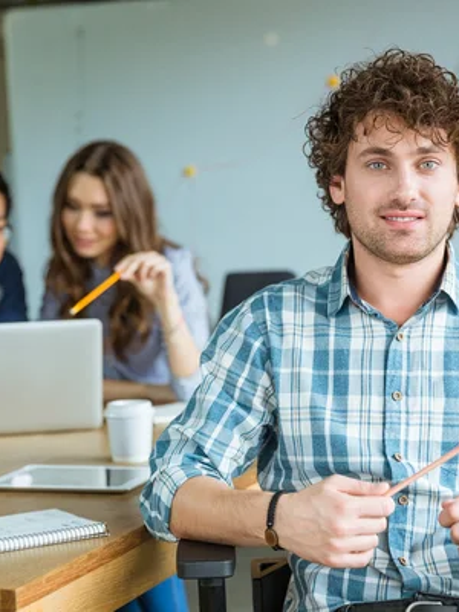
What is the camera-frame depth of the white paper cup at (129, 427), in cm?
211.5
